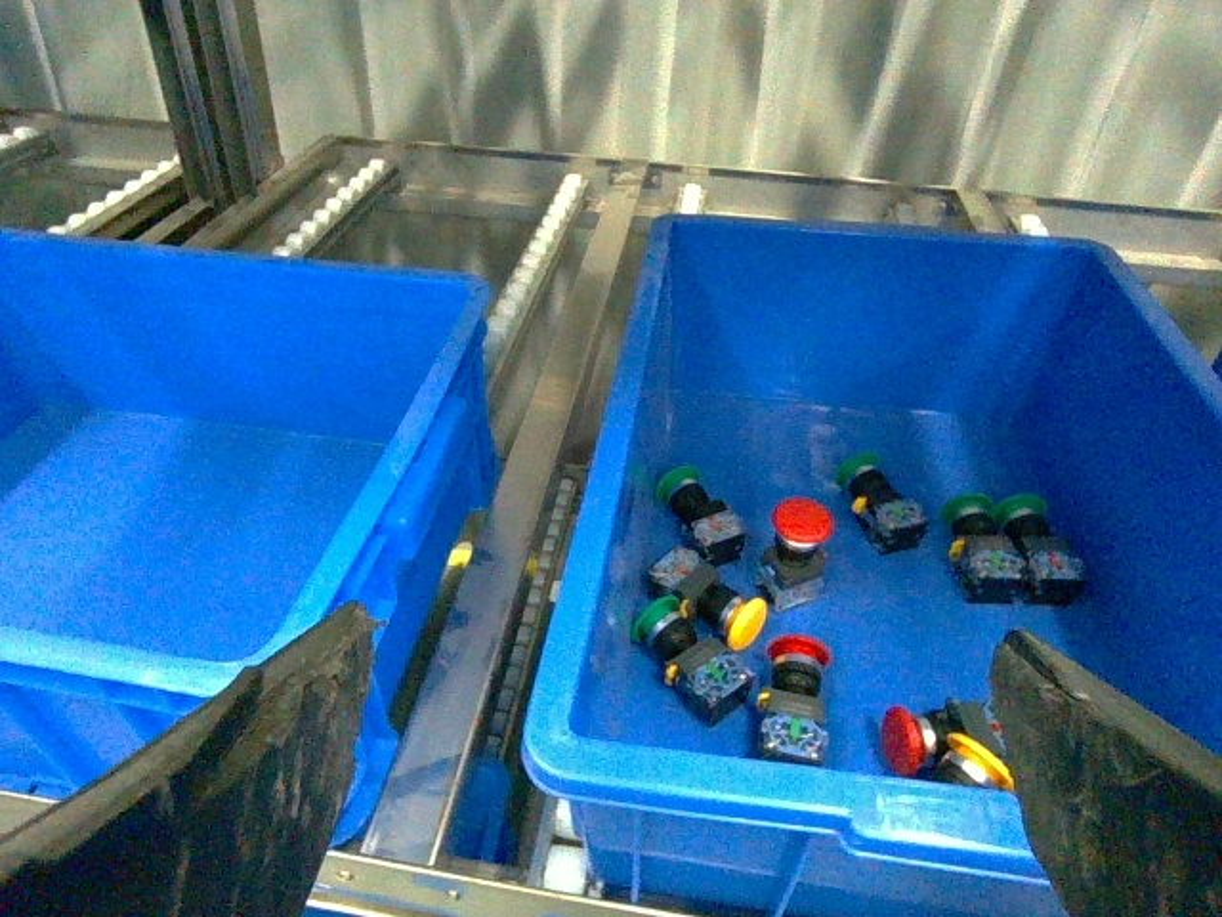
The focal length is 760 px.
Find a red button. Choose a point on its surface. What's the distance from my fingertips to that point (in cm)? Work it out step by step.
Where the fingertips would meet: at (676, 632), depth ≈ 10.2 cm
Red button: at (804, 520), depth ≈ 53.5 cm
Ahead = object depth - fingertip depth = 53.5 - 10.2 = 43.3 cm
Right of the fingertips ≈ 12.8 cm
Down from the fingertips ≈ 1.3 cm
Straight-line distance = √(ahead² + right² + down²) = √(43.3² + 12.8² + 1.3²) = 45.2 cm
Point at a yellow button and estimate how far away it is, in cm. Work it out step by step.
Location: (749, 619)
Edge pixels: (733, 648), (758, 598)
Apparent size = √((758 - 733)² + (648 - 598)²) = 56 px
True size ≈ 3.6 cm
Depth = focal length · true size / apparent size = 760 · 3.6 / 56 = 48.9 cm
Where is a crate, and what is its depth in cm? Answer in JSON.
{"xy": [1003, 367], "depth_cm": 66.3}
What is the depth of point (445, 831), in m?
0.363
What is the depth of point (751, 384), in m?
0.724
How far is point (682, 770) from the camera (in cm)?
26.8
